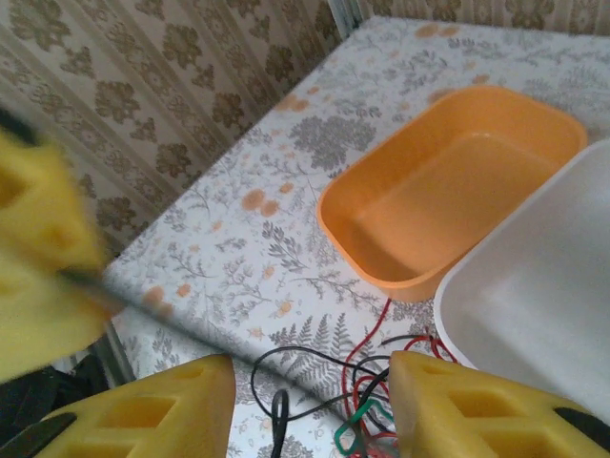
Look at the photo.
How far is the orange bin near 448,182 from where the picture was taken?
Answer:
42.8 cm.
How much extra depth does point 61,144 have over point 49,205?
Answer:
49.6 cm.
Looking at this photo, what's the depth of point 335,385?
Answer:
35.6 cm.
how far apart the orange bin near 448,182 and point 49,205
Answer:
41.8 cm.
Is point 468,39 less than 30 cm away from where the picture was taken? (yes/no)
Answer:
No.
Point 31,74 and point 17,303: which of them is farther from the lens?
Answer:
Point 31,74.
